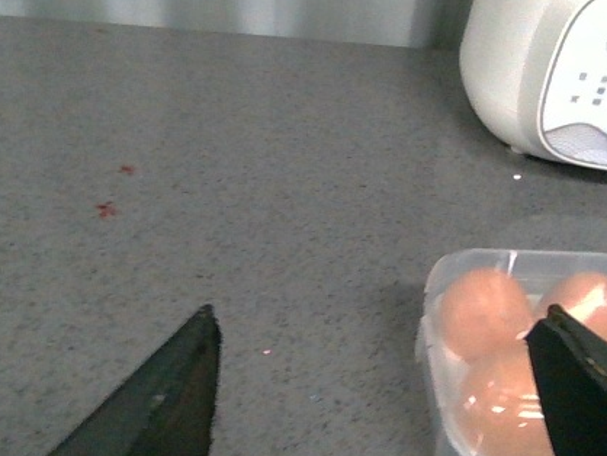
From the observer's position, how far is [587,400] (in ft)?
0.27

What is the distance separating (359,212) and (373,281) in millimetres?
69

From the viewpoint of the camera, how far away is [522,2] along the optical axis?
405 mm

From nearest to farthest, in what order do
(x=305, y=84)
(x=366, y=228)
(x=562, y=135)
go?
(x=366, y=228), (x=562, y=135), (x=305, y=84)

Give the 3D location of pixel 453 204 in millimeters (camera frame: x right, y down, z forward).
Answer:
(108, -17, 411)

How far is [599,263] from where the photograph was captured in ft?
0.85

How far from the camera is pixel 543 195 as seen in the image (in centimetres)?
43.0

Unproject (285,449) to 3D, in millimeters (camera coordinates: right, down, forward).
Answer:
(-8, 94, 250)

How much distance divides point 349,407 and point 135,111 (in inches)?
13.16

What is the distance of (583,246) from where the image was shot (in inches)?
15.14

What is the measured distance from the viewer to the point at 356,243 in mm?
368

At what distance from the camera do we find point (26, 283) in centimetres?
32.0

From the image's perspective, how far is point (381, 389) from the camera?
278 mm

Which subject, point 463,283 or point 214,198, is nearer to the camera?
point 463,283

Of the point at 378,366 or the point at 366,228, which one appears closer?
the point at 378,366

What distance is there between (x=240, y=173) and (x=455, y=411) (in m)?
0.25

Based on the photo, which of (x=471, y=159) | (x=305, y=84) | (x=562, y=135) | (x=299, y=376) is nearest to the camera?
(x=299, y=376)

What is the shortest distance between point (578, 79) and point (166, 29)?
18.16 inches

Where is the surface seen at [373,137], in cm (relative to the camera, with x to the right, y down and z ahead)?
(6.0, -7.7, 48.7)

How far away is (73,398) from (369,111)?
0.36 m

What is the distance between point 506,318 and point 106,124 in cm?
36.3

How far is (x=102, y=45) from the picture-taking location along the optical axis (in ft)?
2.03

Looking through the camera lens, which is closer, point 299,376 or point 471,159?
point 299,376
